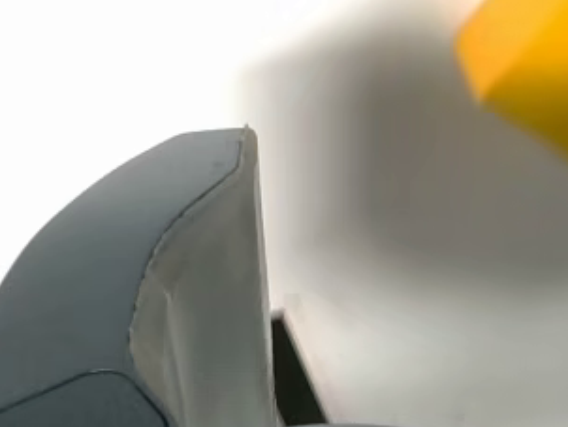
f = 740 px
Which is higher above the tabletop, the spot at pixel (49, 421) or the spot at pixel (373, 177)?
spot at pixel (49, 421)
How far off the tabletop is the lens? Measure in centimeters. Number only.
19.7
